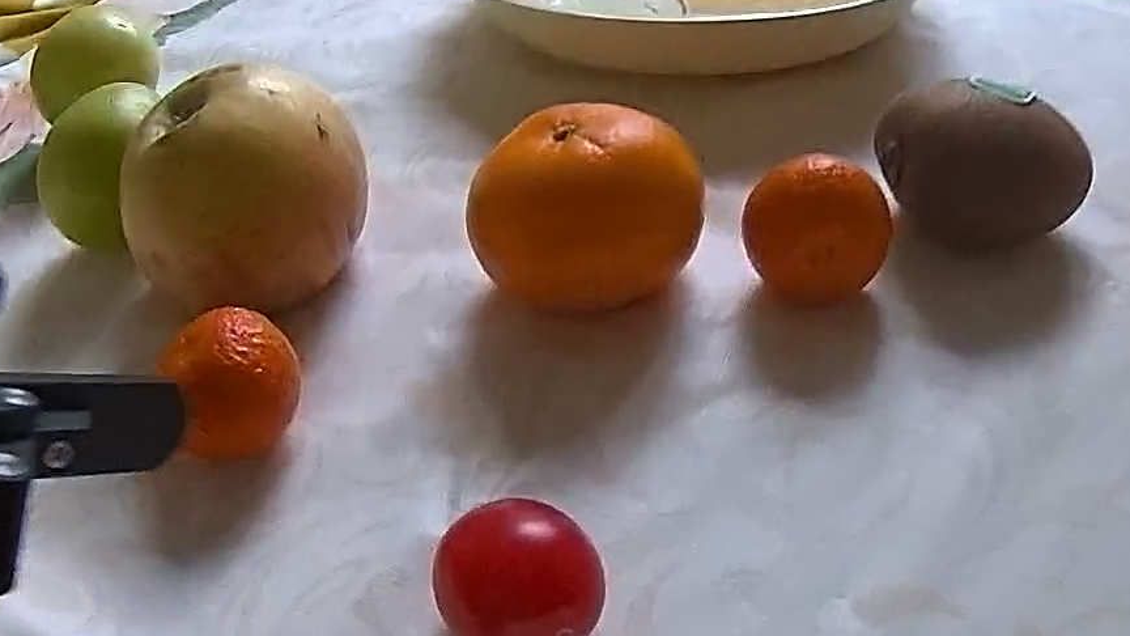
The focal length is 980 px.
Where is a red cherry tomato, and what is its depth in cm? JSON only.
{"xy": [515, 572], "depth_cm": 16.7}
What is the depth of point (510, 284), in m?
0.230
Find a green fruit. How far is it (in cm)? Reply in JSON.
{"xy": [94, 47], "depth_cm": 29.5}
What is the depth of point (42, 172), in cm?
25.0
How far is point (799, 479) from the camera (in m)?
0.207
